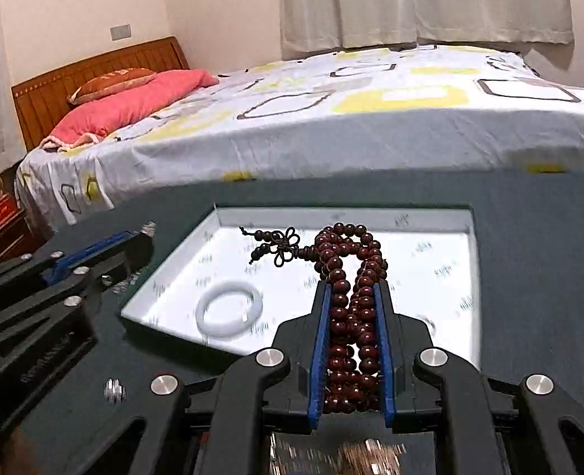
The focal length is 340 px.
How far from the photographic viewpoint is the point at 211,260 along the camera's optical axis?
0.405 m

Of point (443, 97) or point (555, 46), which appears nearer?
point (443, 97)

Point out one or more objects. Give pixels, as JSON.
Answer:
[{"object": "dark red bead necklace", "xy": [350, 322]}, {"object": "white bangle", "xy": [229, 309]}]

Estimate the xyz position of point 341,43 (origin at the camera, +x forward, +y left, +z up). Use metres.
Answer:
(1.689, -0.245, 1.083)

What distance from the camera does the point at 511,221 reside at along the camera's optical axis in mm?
338

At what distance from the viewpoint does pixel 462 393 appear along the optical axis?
0.199ft

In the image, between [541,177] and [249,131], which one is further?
[249,131]

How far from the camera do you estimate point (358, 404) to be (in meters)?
0.095

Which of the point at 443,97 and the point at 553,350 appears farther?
the point at 443,97

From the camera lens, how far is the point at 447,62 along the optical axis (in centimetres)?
97.6

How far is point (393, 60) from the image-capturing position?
46.32 inches

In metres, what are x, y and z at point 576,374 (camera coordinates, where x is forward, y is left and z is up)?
(0.168, -0.195, -0.107)

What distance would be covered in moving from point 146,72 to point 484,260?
1689 millimetres

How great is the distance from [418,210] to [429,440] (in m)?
0.235

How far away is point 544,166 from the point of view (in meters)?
0.440

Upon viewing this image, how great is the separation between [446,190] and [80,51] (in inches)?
78.33

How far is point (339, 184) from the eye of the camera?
1.793 feet
